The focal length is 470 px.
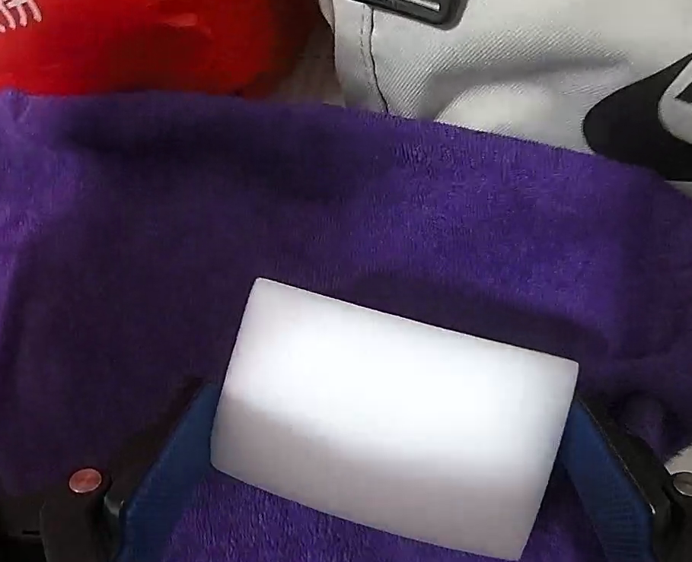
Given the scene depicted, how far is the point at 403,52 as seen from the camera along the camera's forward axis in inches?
4.63

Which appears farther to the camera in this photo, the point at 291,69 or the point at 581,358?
the point at 291,69

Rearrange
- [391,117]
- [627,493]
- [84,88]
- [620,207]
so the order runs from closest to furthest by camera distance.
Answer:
1. [627,493]
2. [620,207]
3. [391,117]
4. [84,88]

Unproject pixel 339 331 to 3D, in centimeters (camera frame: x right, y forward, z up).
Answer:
(-0.2, 10.9, -1.2)

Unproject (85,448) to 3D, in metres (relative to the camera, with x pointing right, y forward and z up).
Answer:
(-0.094, 0.142, -0.060)

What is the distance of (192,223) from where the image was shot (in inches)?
6.50

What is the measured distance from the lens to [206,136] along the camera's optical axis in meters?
0.153

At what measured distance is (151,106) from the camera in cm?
15.5

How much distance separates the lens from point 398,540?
118 mm

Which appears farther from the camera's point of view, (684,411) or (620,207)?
(620,207)

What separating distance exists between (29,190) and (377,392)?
0.195m

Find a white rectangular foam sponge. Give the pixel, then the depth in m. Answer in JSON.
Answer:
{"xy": [393, 411], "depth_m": 0.101}

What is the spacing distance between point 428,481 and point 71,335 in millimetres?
142

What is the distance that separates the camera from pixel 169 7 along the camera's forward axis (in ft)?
0.412

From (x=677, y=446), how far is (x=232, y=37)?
18.8cm

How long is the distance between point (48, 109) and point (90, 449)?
14.3 cm

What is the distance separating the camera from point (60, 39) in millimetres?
139

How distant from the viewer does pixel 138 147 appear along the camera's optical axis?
0.165 meters
